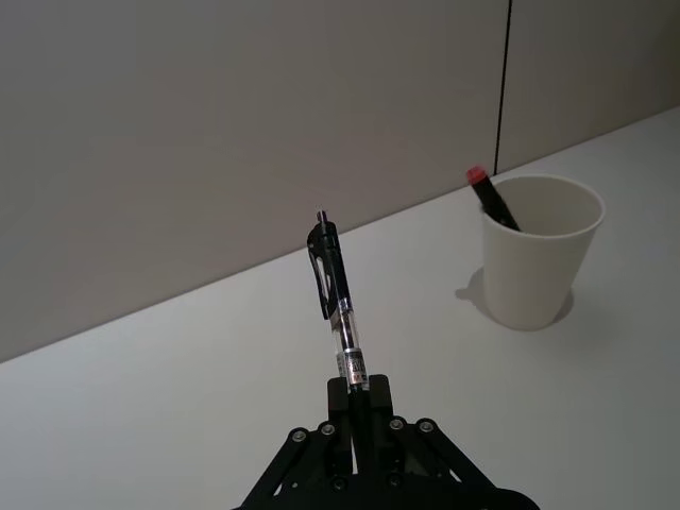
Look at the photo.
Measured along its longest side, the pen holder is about 0.128 metres.
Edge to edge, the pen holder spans 0.078 metres.
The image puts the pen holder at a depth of 0.305 metres.
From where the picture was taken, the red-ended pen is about 0.306 metres away.
